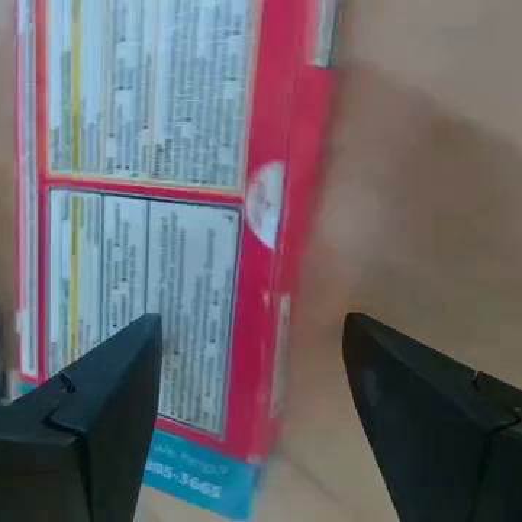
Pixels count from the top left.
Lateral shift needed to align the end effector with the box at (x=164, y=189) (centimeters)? Left by 2.3 centimeters
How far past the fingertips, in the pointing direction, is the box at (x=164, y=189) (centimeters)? 1.0 centimeters
